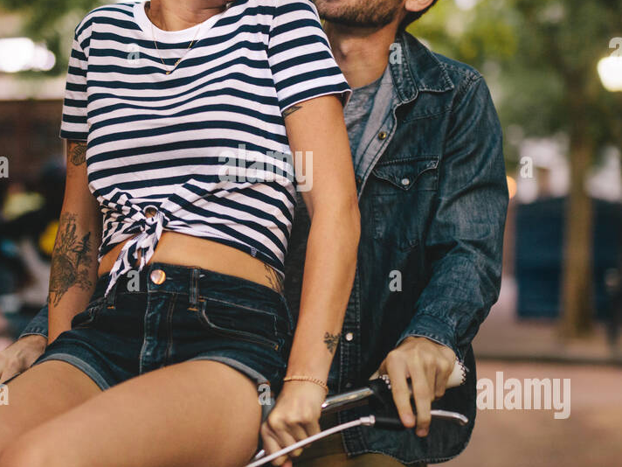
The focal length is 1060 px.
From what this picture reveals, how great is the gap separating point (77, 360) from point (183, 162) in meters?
0.39

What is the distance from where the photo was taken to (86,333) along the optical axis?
1.87 metres

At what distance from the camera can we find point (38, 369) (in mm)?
1778

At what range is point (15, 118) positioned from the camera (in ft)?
83.8

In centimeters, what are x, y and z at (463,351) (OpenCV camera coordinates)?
(30, 23, 209)

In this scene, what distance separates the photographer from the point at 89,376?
1791mm

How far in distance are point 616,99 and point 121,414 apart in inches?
765

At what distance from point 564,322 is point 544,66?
5.64m

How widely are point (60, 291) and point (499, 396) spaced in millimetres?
11173

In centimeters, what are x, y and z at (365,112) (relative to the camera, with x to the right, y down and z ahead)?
(11, -25, 223)

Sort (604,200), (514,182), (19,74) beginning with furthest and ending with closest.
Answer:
(514,182) > (604,200) > (19,74)

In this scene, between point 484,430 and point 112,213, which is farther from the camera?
point 484,430

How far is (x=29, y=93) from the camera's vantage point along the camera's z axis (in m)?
17.3

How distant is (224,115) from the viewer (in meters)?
1.85

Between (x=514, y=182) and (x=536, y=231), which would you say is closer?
(x=536, y=231)

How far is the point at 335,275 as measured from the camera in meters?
1.82

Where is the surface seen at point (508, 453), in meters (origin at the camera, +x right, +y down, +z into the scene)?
(1.65, 1.84, 9.02)

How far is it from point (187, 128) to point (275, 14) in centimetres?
28

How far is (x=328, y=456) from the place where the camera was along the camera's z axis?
84.3 inches

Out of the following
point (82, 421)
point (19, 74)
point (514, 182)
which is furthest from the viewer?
point (514, 182)

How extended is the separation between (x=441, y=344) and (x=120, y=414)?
25.0 inches

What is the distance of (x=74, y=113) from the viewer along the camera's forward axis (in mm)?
2102

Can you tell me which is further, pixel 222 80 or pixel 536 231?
pixel 536 231
